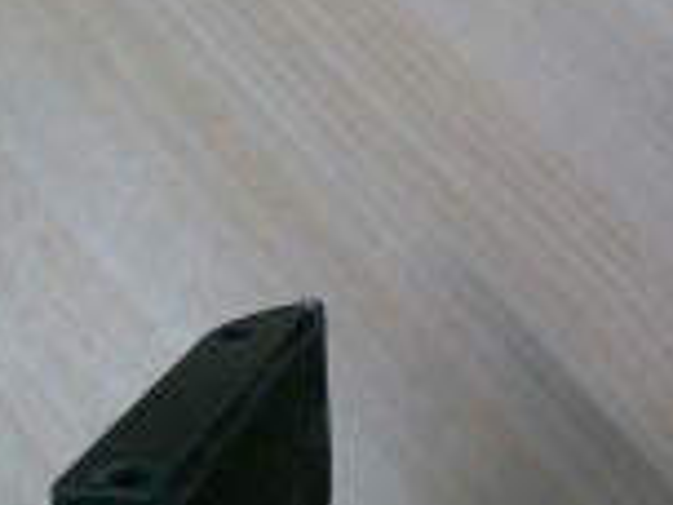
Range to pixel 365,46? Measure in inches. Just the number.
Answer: 5.7
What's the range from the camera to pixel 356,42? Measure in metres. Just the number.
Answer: 0.145
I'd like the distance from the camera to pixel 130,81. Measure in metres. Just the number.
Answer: 0.154
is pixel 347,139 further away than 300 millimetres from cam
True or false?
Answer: False
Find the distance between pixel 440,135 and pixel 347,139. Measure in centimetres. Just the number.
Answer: 1.4
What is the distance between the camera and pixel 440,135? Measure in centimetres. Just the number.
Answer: 13.7
